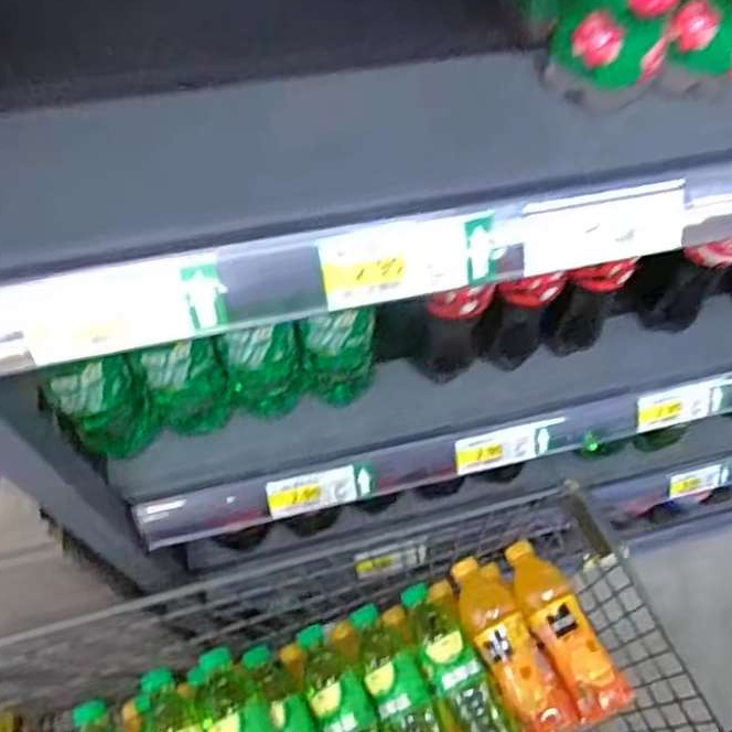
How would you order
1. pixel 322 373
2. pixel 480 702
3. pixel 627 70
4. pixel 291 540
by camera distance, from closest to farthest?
1. pixel 627 70
2. pixel 322 373
3. pixel 480 702
4. pixel 291 540

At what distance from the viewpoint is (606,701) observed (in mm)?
717

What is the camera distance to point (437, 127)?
20.25 inches

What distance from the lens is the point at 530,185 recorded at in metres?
0.516

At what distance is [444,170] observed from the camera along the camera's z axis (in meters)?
0.526

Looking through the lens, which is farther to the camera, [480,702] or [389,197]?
[480,702]

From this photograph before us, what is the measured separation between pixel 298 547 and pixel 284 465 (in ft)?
0.679

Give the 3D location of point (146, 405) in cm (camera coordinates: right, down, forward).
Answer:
(-18.3, 3.4, 61.3)

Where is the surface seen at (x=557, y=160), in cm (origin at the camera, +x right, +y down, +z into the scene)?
(13.7, -14.5, 50.4)

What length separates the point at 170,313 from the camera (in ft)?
1.218

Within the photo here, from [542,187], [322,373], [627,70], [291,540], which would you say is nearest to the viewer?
[627,70]

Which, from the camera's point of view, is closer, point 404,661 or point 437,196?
point 437,196

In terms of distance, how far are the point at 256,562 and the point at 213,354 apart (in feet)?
1.176

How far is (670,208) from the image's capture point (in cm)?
40.0

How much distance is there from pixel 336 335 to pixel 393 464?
329 mm

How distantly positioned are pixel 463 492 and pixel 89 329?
0.610m

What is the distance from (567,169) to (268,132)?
210 mm

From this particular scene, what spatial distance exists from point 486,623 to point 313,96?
56.2 centimetres

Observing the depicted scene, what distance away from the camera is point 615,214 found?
39.4 cm

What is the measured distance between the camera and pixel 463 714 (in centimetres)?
73.4

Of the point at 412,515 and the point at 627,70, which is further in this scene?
the point at 412,515

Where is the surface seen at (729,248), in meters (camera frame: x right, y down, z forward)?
(0.299, -0.096, 0.568)

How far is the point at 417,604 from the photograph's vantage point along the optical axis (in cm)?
79.1
